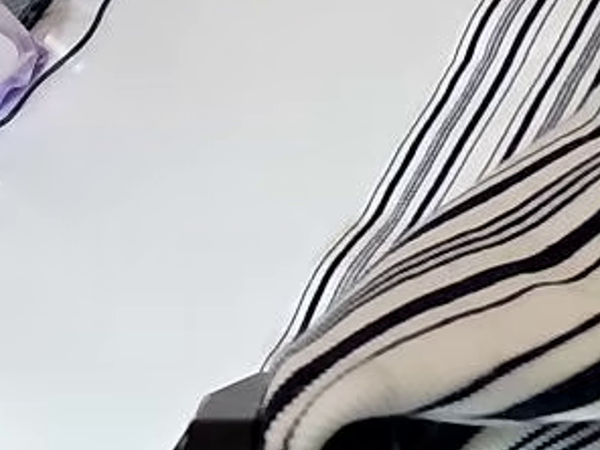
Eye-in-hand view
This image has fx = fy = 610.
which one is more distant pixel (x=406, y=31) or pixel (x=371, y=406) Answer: The farther one is pixel (x=406, y=31).
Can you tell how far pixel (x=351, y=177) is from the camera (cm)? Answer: It's 27.6 centimetres away.
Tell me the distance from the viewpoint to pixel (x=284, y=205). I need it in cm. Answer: Estimated at 29.4 centimetres.
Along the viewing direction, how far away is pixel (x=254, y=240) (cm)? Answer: That's 29.0 centimetres.
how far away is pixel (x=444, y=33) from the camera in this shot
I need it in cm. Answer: 30.4 centimetres or so.
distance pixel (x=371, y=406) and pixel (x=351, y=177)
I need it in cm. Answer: roughly 21.2 centimetres
